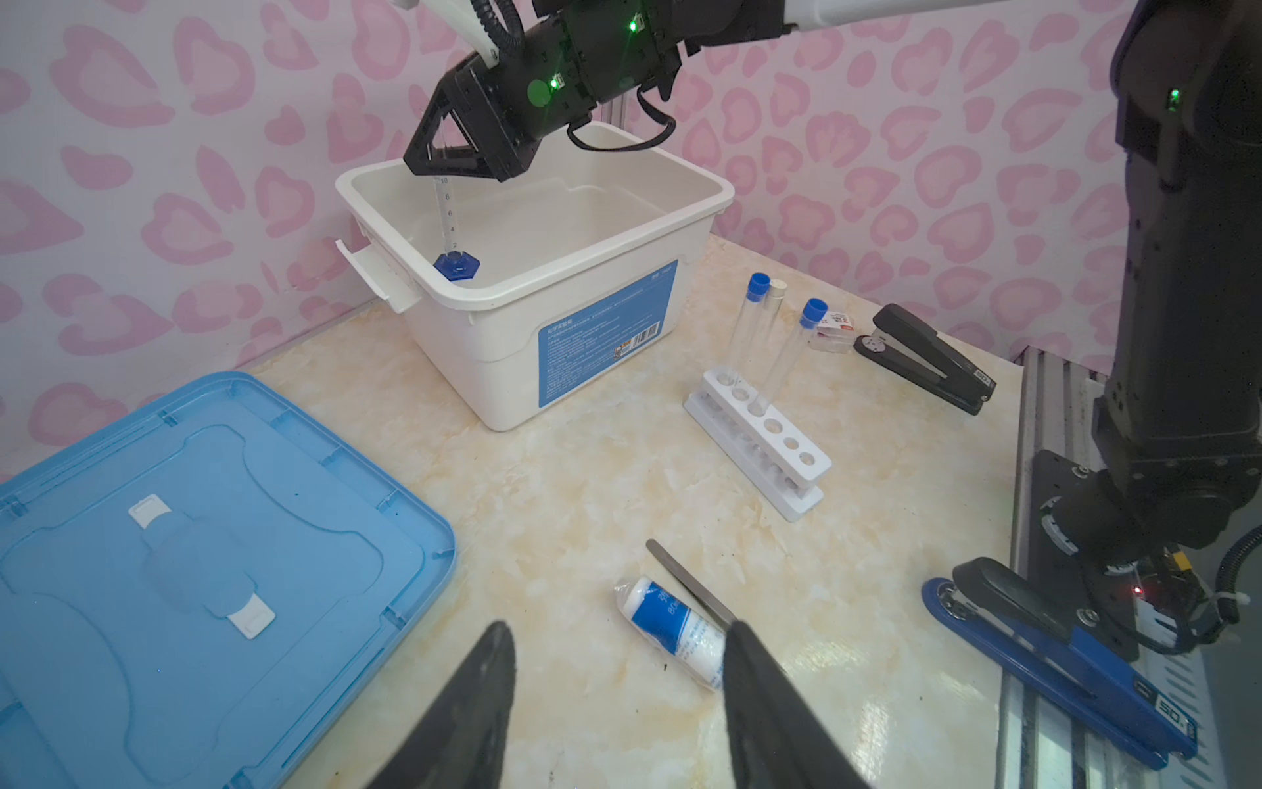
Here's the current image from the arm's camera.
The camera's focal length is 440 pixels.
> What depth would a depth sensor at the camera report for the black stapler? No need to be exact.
approximately 57 centimeters
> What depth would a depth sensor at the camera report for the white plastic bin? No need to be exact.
approximately 35 centimeters
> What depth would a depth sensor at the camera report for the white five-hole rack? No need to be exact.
approximately 39 centimeters
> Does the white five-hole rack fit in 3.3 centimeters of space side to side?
nope
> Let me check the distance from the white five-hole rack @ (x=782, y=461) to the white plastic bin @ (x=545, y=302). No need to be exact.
approximately 24 centimeters
